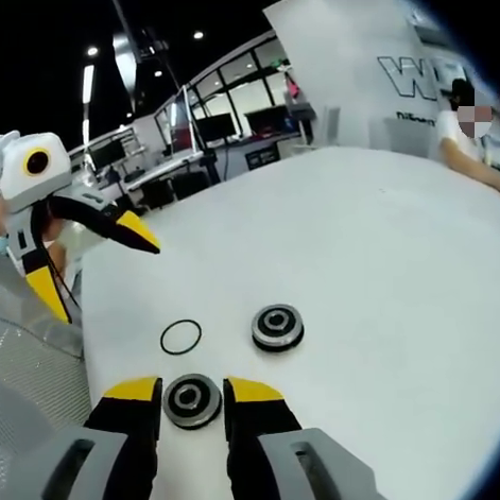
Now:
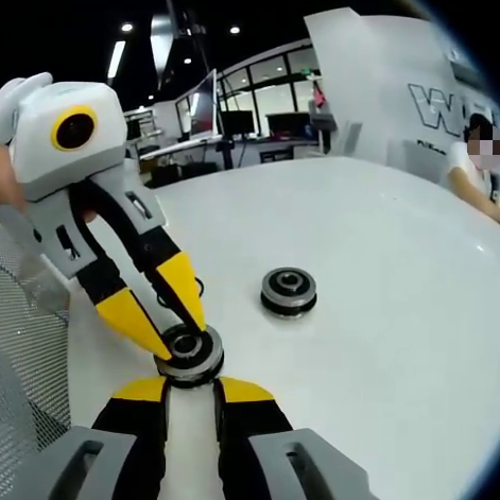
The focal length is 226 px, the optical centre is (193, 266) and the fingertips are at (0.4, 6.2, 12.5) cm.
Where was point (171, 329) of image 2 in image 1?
[175, 381]
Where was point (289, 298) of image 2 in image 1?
[277, 339]
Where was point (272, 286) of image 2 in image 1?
[260, 328]
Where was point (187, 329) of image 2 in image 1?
[188, 381]
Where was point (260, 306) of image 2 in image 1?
[253, 343]
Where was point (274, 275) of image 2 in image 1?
[262, 316]
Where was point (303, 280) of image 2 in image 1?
[289, 318]
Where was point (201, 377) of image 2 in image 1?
[203, 422]
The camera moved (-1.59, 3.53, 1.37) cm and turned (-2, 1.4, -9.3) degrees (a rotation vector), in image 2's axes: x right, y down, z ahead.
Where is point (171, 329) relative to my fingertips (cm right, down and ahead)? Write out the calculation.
Match in image 1: (175, 381)
Lens distortion: too large to triangulate
Depth ~ 13.7 cm
Right of the camera = (x - centre x) * depth / focal length = (171 - 193) * 13.7 / 226 = -1.3 cm
Down from the camera = (y - centre y) * depth / focal length = (329 - 266) * 13.7 / 226 = 3.8 cm
From the fingertips = (right, down, depth) - fingertips = (-1.3, 3.8, 13.7) - (0.4, 6.2, 12.5) = (-1.7, -2.4, 1.2) cm
Is that point where the fingertips would close? no
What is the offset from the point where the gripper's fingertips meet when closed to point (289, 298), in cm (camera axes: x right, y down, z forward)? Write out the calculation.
Match in image 1: (277, 339)
Lens distortion: too large to triangulate
Depth ~ 14.3 cm
Right of the camera ~ 6.6 cm
Down from the camera ~ 2.2 cm
From the fingertips = (right, down, depth) - fingertips = (6.6, 2.2, 14.3) - (0.4, 6.2, 12.5) = (6.2, -4.0, 1.8) cm
Is that point where the fingertips would close? no
